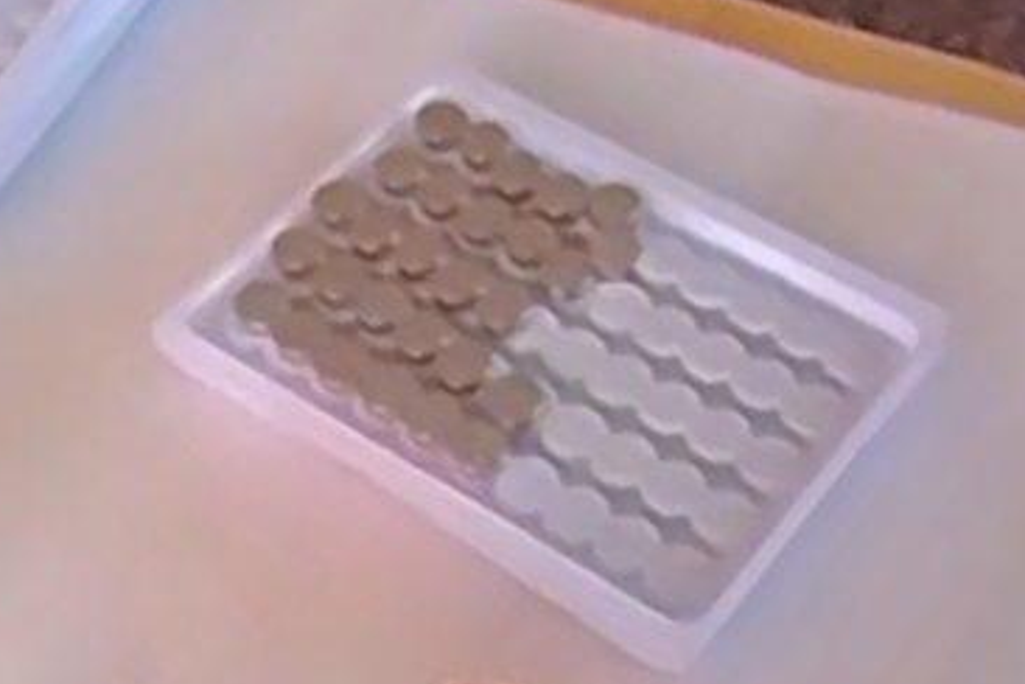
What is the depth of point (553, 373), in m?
0.40
